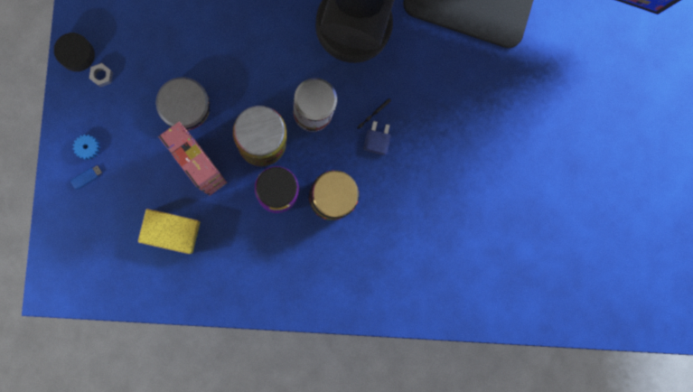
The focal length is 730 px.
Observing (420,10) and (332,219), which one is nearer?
(332,219)

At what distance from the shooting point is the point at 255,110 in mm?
1093

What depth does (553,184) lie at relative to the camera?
49.87 inches

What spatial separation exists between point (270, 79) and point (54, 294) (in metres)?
0.501

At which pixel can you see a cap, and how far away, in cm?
[74, 51], 118.2 cm

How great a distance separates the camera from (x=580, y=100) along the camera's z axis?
1.282 m

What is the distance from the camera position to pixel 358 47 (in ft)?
3.873

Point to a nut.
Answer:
[98,69]

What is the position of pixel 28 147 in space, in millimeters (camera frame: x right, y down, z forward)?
(-813, -124, 1852)

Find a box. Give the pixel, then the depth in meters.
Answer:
[192, 159], 1.035 meters

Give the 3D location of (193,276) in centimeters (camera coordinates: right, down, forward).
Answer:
(-25.3, 13.4, 120.3)

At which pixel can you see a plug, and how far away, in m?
(86, 177), 1.191 m

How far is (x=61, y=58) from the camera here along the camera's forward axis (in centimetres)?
118.0

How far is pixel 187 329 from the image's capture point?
73.04 inches

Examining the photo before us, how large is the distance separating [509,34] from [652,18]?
0.271 meters

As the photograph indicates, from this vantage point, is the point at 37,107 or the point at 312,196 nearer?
the point at 312,196

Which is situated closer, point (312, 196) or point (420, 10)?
point (312, 196)

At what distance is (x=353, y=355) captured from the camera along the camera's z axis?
1887 millimetres

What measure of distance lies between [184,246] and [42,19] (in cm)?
103.5

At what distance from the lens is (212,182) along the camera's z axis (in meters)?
1.096

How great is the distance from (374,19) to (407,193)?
306 mm
